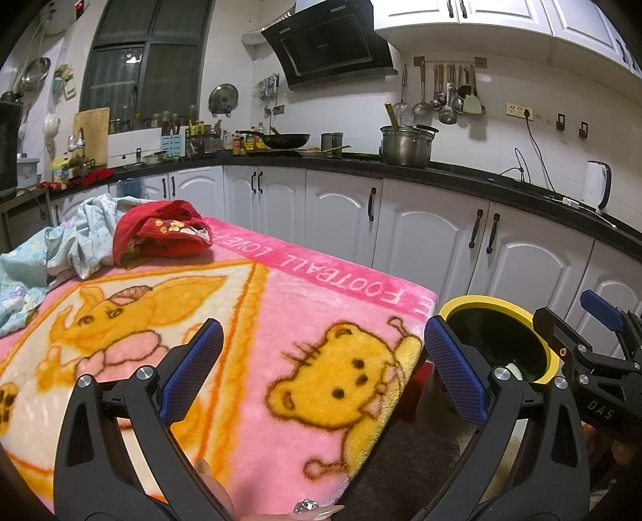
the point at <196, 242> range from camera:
42 centimeters
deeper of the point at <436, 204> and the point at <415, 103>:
the point at <415, 103>
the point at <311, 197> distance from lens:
111 centimeters
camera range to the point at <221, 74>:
170 centimeters
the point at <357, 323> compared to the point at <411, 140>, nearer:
the point at <357, 323>
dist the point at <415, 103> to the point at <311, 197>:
82 centimeters
